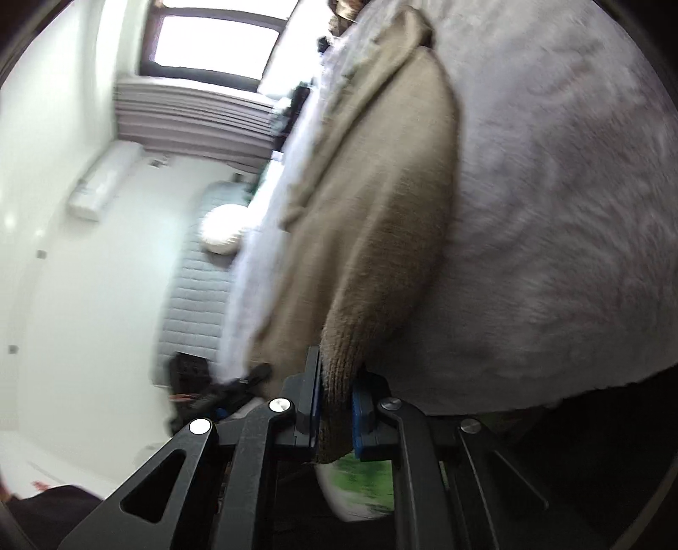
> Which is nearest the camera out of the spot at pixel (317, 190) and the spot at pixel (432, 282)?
spot at pixel (432, 282)
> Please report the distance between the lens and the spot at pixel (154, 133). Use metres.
1.7
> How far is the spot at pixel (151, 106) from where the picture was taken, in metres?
1.4
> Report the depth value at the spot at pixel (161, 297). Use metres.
1.5
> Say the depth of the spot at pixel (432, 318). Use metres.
0.1
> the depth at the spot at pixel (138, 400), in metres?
1.2
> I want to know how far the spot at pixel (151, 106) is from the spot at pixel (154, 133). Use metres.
0.3
